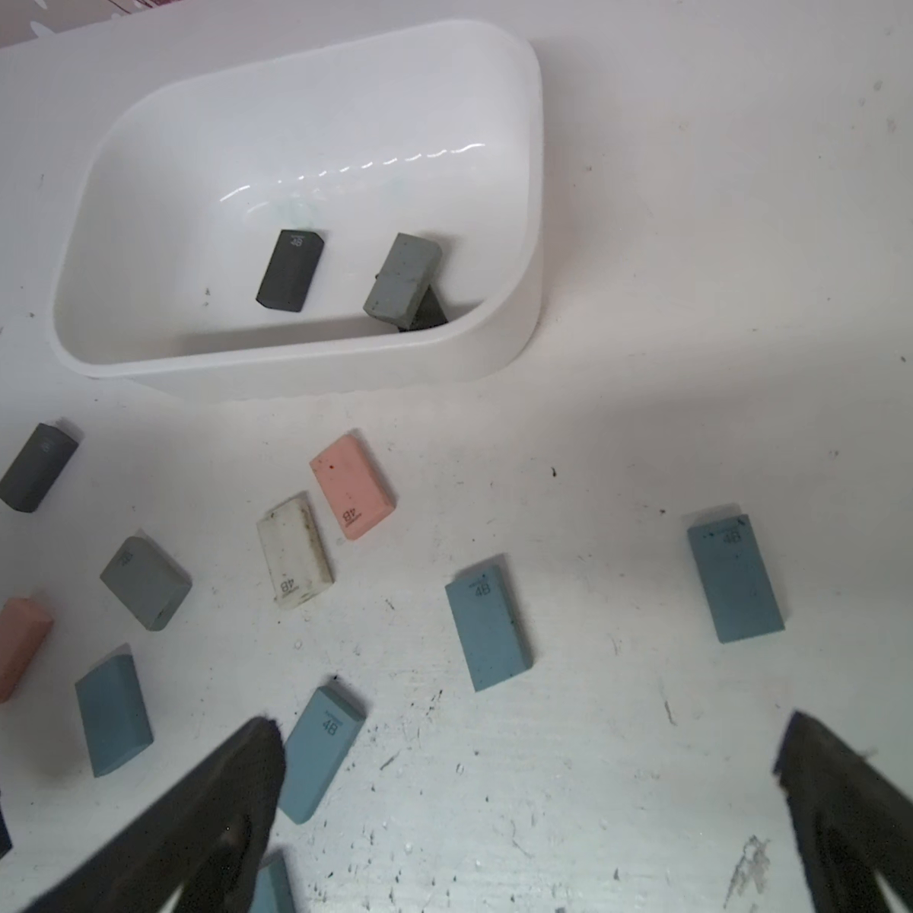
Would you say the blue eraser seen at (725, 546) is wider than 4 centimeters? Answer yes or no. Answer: no
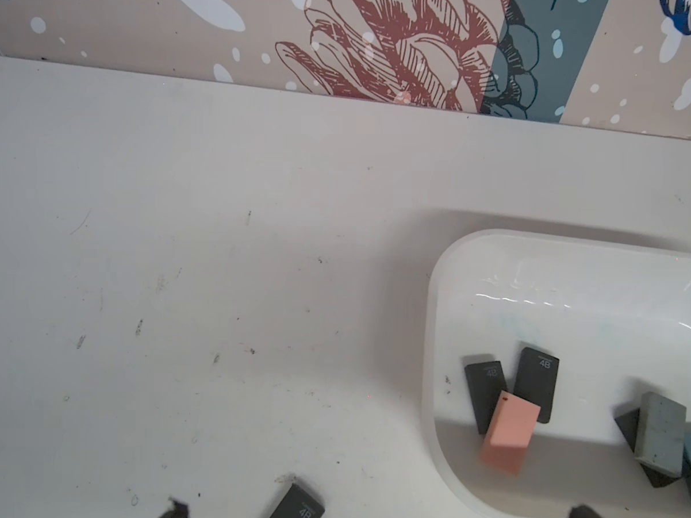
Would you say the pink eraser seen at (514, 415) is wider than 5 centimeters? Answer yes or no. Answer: no
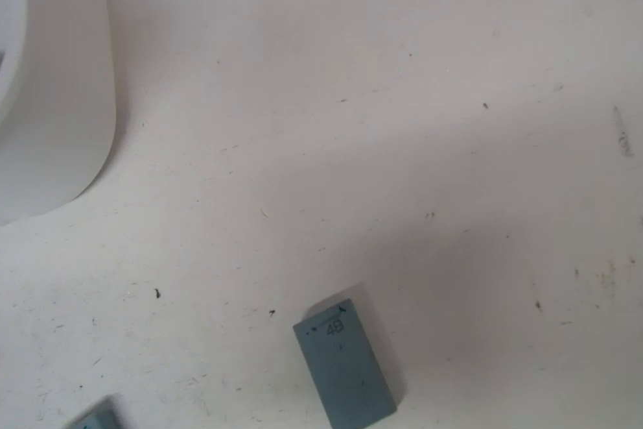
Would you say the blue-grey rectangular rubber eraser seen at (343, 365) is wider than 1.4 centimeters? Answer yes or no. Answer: yes
